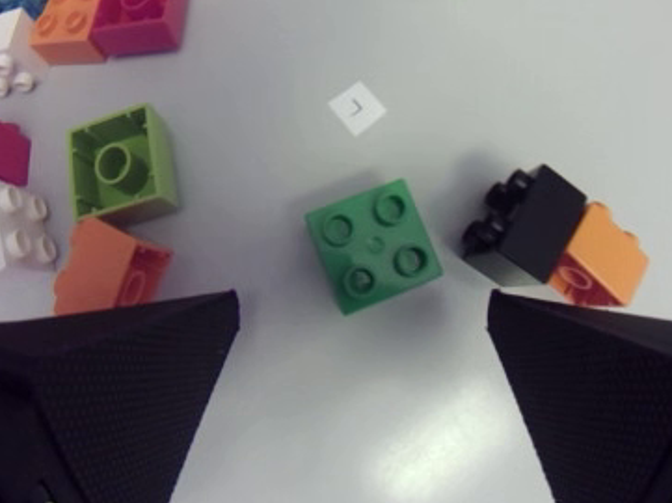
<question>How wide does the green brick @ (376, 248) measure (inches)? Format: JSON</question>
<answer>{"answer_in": 1.2}</answer>
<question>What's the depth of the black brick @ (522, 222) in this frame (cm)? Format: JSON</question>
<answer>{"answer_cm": 11.4}</answer>
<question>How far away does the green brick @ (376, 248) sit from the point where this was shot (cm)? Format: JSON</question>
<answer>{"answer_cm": 11.9}</answer>
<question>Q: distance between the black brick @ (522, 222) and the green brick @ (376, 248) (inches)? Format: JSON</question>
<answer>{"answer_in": 1.7}</answer>
